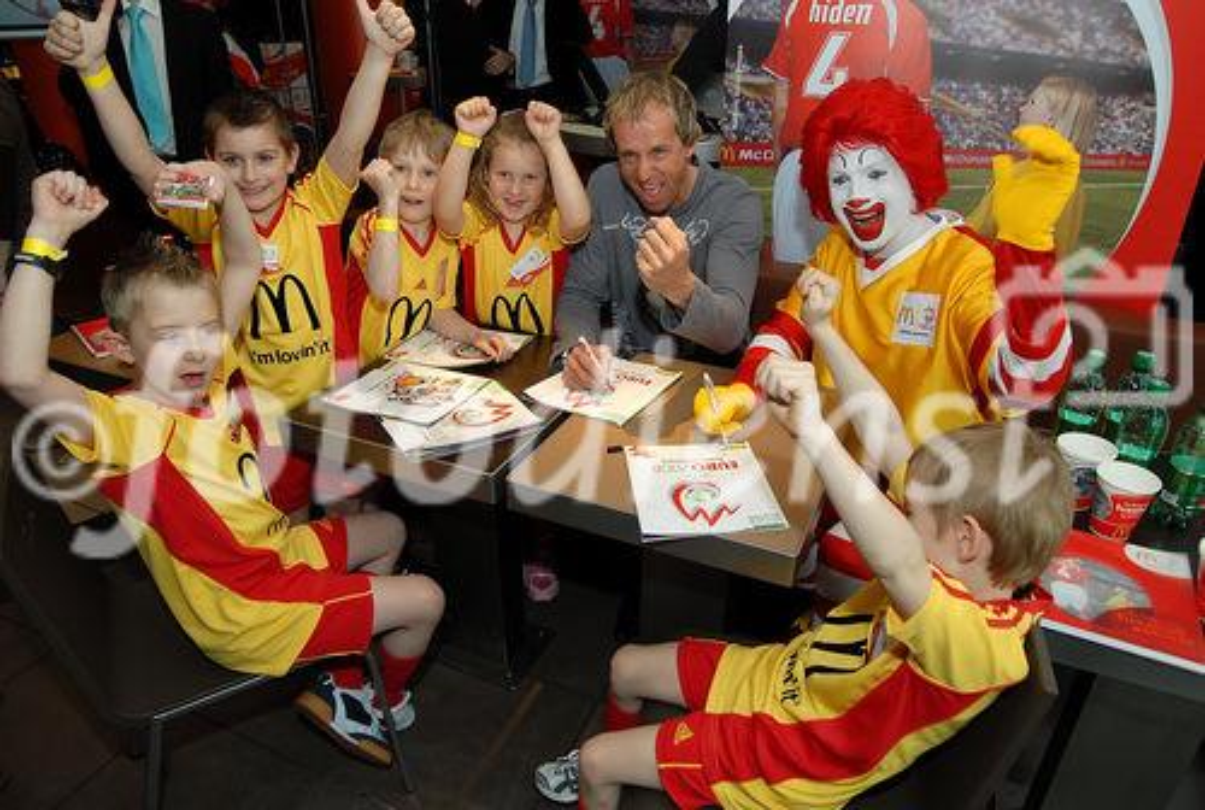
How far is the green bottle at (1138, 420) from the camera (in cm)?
184.5
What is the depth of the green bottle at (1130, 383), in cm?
189.8
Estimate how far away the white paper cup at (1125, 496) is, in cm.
152.0
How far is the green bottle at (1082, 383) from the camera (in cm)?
190.2
